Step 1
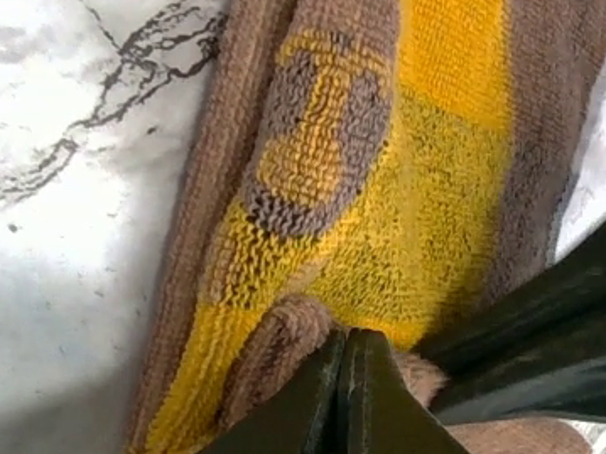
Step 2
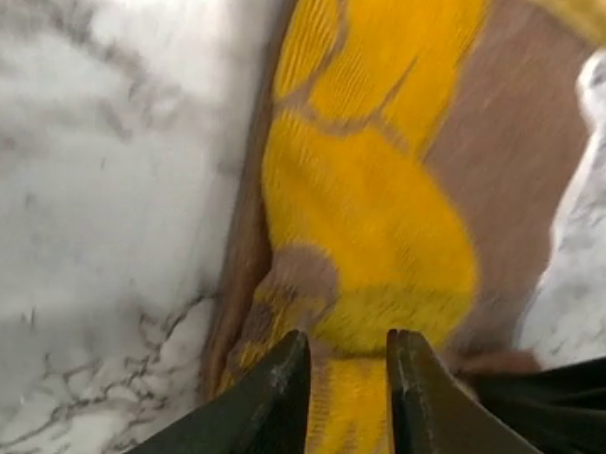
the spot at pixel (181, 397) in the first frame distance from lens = 4.9 inches
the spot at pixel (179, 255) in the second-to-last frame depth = 5.0 inches
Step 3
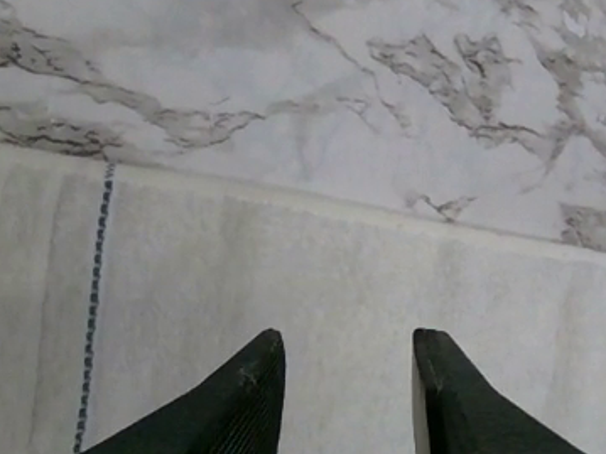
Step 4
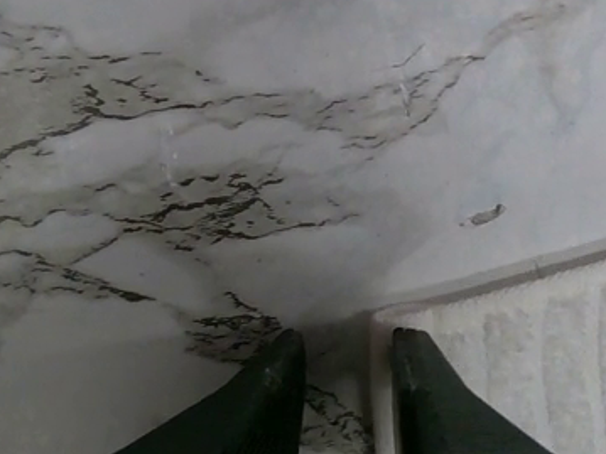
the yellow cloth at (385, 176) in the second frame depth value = 8.5 inches
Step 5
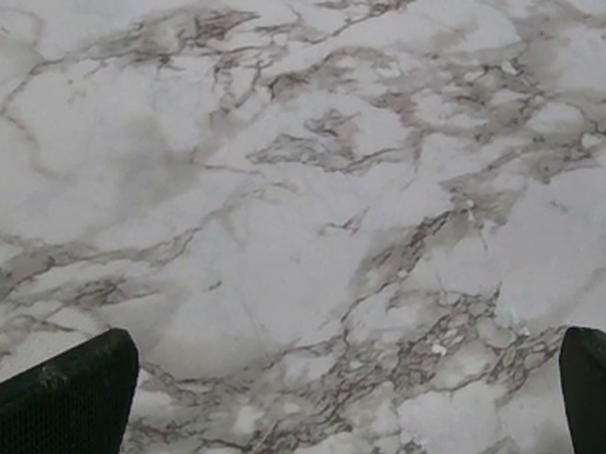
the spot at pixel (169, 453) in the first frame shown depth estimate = 5.0 inches
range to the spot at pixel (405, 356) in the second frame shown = 4.8 inches
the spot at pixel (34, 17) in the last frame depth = 17.2 inches
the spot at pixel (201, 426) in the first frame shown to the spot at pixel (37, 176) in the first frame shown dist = 1.9 inches
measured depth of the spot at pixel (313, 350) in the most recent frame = 15.3 inches
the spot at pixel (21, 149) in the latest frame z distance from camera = 15.9 inches
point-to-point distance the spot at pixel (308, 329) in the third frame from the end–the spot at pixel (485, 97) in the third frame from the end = 4.8 inches
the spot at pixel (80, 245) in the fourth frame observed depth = 5.6 inches
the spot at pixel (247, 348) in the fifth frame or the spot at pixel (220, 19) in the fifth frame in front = The spot at pixel (247, 348) in the fifth frame
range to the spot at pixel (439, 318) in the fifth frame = 16.1 inches
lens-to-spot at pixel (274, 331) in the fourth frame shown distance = 6.0 inches
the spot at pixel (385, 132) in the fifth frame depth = 17.7 inches
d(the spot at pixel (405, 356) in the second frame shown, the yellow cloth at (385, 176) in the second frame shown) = 4.0 inches
